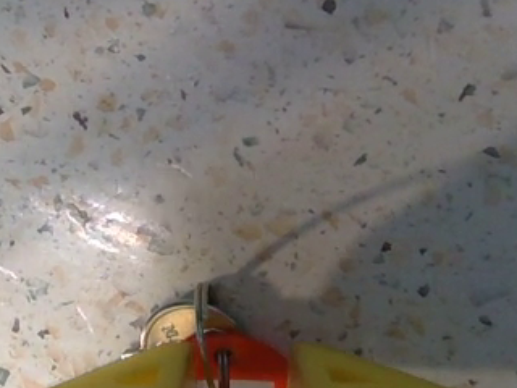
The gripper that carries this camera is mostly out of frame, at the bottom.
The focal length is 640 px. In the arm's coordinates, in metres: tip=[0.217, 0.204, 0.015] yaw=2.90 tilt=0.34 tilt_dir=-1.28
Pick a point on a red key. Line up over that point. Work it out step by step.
Red key: pixel (246, 358)
Spot straight below the gripper: (245, 362)
Offset right in the picture ≈ 0.000 m
Offset up in the picture ≈ 0.000 m
Picture right, in the arm's axes = (cos(yaw), sin(yaw)) = (cos(2.90), sin(2.90)) = (-0.971, 0.239)
Picture up, in the arm's axes = (-sin(yaw), cos(yaw)) = (-0.239, -0.971)
Move = offset right * picture right + offset up * picture up = 0.000 * (-0.971, 0.239) + 0.000 * (-0.239, -0.971) = (0.000, 0.000) m
Target = tip + move = (0.217, 0.204) + (0.000, 0.000) = (0.217, 0.204) m
Distance to move = sqrt(0.000^2 + 0.000^2) = 0.000 m
Already lined up (within 0.02 m)? 0.000 < 0.02, so yes
